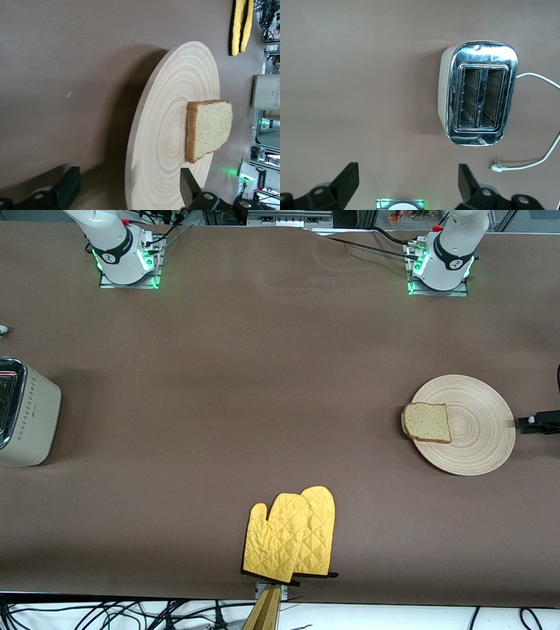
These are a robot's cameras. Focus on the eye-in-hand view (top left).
Prompt: Please tell me the depth of the spot at column 38, row 37 as seen from the camera.
Response: 0.120 m

Prompt: What's the extra depth of the bread @ column 210, row 129 beyond the spot at column 51, row 97?
Response: 0.200 m

Prompt: So how much further back is the spot at column 267, row 97 than the spot at column 174, row 164, then?
Response: 0.819 m

